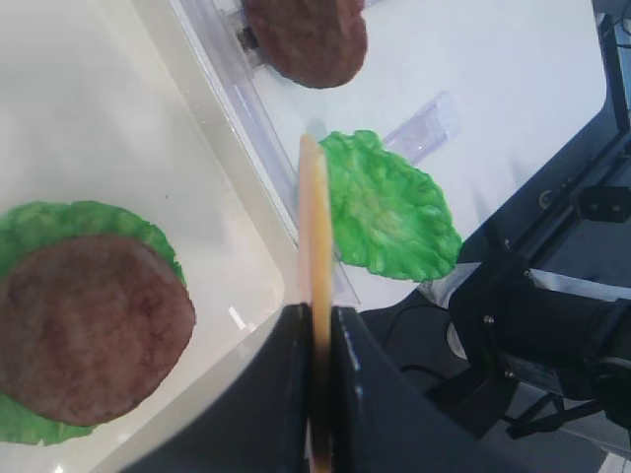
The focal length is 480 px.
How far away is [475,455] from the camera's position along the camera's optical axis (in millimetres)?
61

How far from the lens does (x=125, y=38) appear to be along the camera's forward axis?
255 mm

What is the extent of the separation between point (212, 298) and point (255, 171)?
0.09 metres

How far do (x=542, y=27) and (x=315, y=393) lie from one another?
18.73 inches

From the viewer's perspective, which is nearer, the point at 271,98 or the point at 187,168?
the point at 187,168

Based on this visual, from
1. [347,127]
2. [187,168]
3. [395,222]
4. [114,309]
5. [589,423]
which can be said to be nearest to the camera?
[114,309]

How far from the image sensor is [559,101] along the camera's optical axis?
49.6 cm

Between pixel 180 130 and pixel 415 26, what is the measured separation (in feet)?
0.67

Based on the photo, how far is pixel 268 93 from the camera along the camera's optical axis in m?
0.31

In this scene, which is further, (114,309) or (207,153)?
(207,153)

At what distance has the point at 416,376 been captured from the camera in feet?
2.25

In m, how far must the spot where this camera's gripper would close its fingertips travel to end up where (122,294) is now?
0.14

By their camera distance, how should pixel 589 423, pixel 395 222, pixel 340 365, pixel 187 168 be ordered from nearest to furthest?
pixel 340 365
pixel 187 168
pixel 395 222
pixel 589 423

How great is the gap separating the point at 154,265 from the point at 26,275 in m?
0.05

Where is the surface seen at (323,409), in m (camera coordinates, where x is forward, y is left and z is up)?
(0.098, -0.002, -0.039)

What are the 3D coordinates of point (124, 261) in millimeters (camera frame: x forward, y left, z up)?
(227, 90, -22)

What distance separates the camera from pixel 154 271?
23.6cm

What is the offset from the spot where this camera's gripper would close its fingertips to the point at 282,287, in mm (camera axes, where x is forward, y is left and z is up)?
(208, 24, -21)

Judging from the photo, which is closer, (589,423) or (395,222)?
(395,222)

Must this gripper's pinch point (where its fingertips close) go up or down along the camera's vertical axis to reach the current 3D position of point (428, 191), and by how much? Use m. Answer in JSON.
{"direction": "up", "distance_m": 0.041}

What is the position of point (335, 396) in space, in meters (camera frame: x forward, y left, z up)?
(0.098, -0.004, -0.037)

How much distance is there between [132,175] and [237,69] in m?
0.09

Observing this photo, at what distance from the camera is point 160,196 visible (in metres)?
0.28

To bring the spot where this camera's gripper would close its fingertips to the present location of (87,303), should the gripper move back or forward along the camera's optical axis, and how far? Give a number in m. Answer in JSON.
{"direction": "forward", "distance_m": 0.101}

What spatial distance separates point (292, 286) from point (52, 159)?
0.525 ft

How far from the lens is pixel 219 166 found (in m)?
0.29

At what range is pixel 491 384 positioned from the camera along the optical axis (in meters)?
0.47
